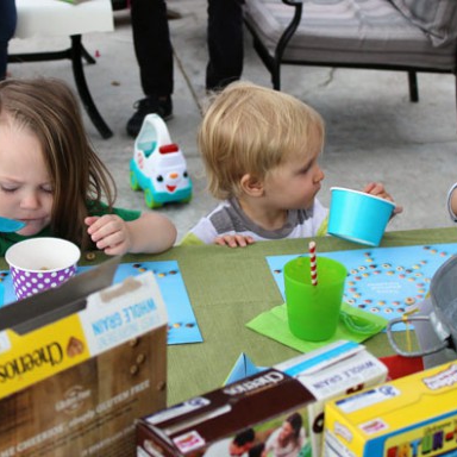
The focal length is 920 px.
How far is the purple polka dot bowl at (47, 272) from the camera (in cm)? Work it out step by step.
Edges: (9, 274), (79, 249)
Physical size ≈ 12.5 cm
Size in pixels = √((79 − 9)² + (274 − 249)²) = 74 px
Distance from the camera = focal length × physical size ÷ size in pixels = 920 × 12.5 ÷ 74 = 155.4 cm
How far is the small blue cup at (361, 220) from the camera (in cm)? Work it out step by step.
Edges: (330, 199), (393, 215)
Physical size ≈ 13.5 cm
Size in pixels = √((393 − 330)² + (215 − 199)²) = 65 px
Distance from the camera = focal length × physical size ÷ size in pixels = 920 × 13.5 ÷ 65 = 191.1 cm
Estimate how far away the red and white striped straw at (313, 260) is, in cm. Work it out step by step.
Edges: (311, 241), (315, 285)
Physical size ≈ 7.5 cm
Size in pixels = √((315 − 311)² + (285 − 241)²) = 44 px
Distance from the camera = focal length × physical size ÷ size in pixels = 920 × 7.5 ÷ 44 = 156.8 cm
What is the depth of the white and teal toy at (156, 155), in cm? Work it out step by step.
Edges: (148, 114), (173, 203)
Physical size ≈ 38.3 cm
Size in pixels = √((173 − 148)² + (203 − 114)²) = 92 px
Distance from the camera = focal length × physical size ÷ size in pixels = 920 × 38.3 ÷ 92 = 383.0 cm
